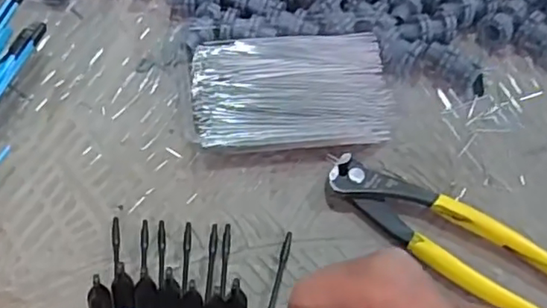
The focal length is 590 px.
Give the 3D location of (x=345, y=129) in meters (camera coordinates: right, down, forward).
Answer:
(0.045, -0.015, 0.396)

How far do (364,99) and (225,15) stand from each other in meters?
0.113

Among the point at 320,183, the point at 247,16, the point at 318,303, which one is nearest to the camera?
the point at 318,303

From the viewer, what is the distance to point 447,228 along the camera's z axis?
1.206 ft

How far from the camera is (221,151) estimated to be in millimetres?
384

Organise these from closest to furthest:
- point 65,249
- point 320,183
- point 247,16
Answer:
point 65,249, point 320,183, point 247,16

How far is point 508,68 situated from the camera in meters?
0.444

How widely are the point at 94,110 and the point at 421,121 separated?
0.219 metres

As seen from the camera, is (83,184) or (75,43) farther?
(75,43)

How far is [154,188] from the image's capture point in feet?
1.195

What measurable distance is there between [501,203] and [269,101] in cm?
16.0

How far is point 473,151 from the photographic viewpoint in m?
0.401

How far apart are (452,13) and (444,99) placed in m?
0.064

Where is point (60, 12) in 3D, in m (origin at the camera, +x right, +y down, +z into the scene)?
(-0.159, -0.104, 0.436)

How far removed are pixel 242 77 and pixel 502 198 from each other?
7.17 inches

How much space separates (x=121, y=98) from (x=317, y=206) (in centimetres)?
15.3

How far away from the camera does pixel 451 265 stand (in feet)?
1.129

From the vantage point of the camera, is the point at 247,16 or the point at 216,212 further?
the point at 247,16

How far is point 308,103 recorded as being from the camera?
0.400 m

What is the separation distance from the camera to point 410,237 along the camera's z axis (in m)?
0.353

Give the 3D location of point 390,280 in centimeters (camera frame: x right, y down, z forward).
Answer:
(2.8, 3.2, 14.7)

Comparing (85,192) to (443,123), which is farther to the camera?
(443,123)

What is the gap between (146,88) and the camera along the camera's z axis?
0.407 meters
